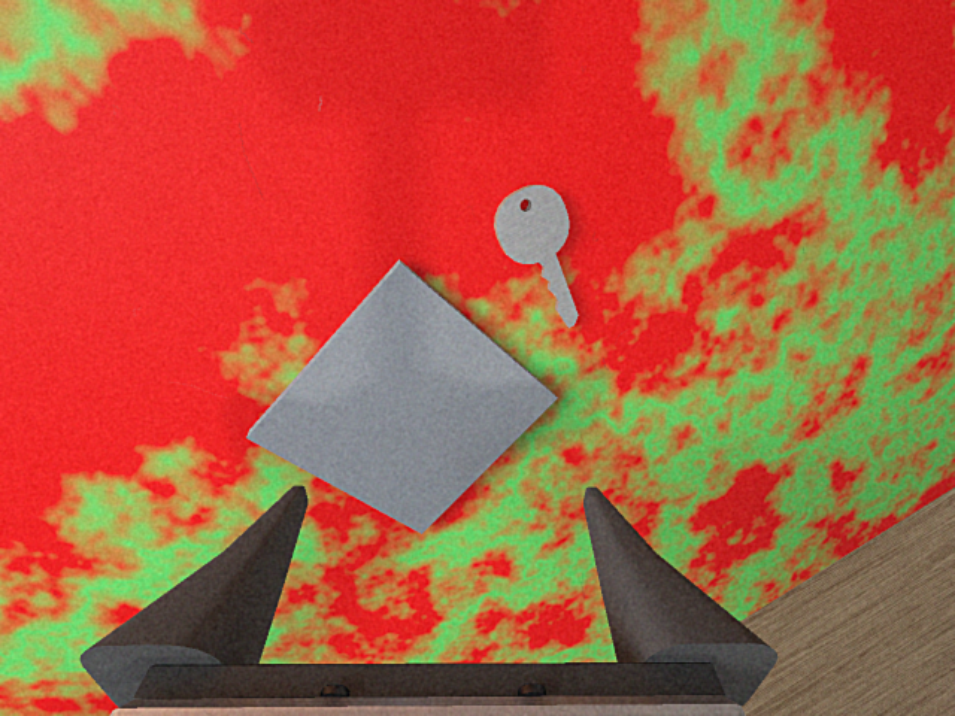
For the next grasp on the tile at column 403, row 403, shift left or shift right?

left

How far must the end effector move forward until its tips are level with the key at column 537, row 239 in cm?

6.6 cm

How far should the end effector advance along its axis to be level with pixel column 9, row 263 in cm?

3.7 cm

